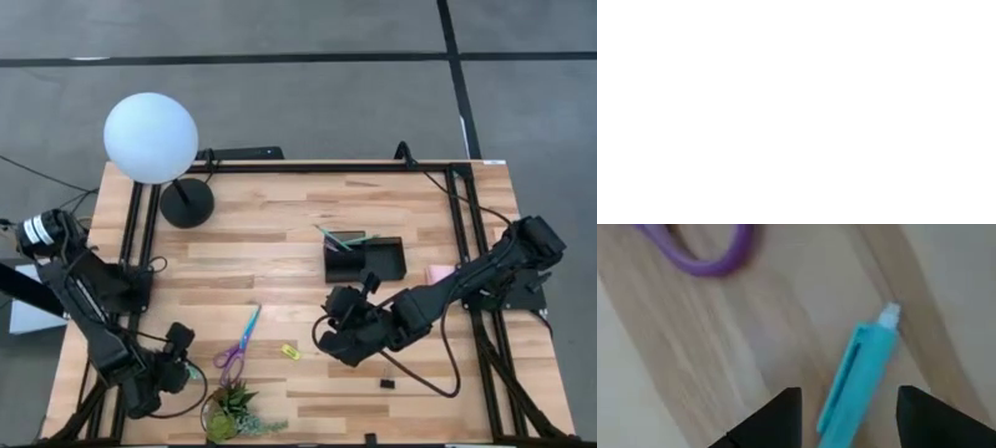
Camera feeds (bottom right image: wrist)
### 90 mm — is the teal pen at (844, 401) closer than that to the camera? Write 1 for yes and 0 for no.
0

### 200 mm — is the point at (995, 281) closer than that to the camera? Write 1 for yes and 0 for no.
1

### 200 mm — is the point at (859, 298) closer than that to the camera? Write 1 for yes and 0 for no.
1

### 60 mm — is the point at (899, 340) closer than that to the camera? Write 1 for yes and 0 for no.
0

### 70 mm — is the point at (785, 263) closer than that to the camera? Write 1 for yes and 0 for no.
0

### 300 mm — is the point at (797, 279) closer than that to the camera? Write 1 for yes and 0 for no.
1

